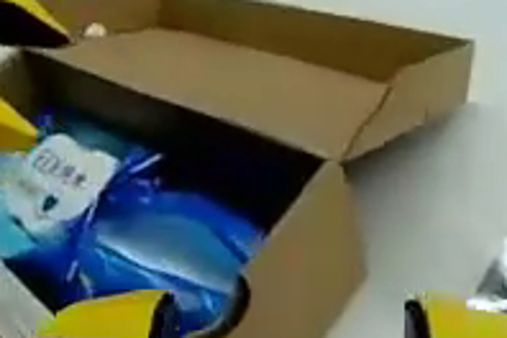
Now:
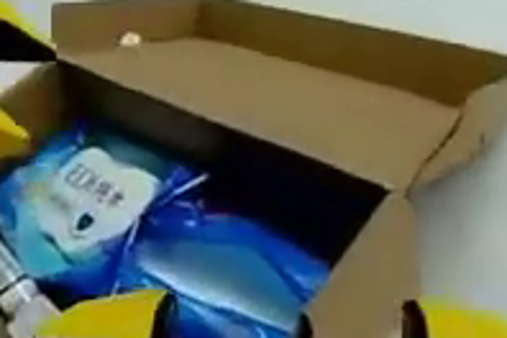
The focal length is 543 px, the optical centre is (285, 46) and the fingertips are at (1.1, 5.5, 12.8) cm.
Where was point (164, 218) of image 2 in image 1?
[121, 195]
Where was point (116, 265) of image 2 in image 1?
[76, 241]
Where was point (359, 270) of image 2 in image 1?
[297, 236]
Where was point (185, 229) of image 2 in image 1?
[140, 204]
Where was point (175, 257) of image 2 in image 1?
[132, 233]
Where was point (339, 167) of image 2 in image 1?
[282, 142]
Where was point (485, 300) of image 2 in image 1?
[440, 277]
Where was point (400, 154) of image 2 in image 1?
[336, 126]
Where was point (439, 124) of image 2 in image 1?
[371, 97]
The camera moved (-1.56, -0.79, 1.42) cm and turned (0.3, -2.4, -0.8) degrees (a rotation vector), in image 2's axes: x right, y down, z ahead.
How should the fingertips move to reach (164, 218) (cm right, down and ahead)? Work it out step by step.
Match in image 1: (121, 195)
Lens distortion: large, but it has little effect on this depth
Corrected for the turn = (121, 195) rotated by (-0.3, 2.4, 0.8) degrees = (143, 194)
Shift in y = 194 - 218 = -24 px
Pixels from centre = 194 - 46 = 148 px
Depth = (focal length * move down - pixels from centre * move ahead) / shift = (543 * (-0.79) - 148 * 1.42) / (-24) = (-428.97 - 210.16) / (-24) = -639.13 / (-24) = 26.6 cm
Right of the camera ~ -6.3 cm
Down from the camera ~ 8.9 cm
Offset = (right, down, depth) - fingertips = (-6.3, 8.9, 26.6) - (1.1, 5.5, 12.8) = (-7.4, 3.4, 13.8) cm
Between the fingers? no
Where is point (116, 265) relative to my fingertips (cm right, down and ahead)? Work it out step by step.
Match in image 1: (76, 241)
Lens distortion: large, but it has little effect on this depth
Corrected for the turn = (76, 241) rotated by (-0.3, 2.4, 0.8) degrees = (99, 238)
Shift in y = 238 - 265 = -27 px
Pixels from centre = 238 - 46 = 192 px
Depth = (focal length * move down - pixels from centre * move ahead) / shift = (543 * (-0.79) - 192 * 1.42) / (-27) = (-428.97 - 272.64) / (-27) = -701.61 / (-27) = 26.0 cm
Right of the camera ~ -8.9 cm
Down from the camera ~ 11.5 cm
Offset = (right, down, depth) - fingertips = (-8.9, 11.5, 26.0) - (1.1, 5.5, 12.8) = (-10.0, 6.0, 13.2) cm
Between the fingers? no
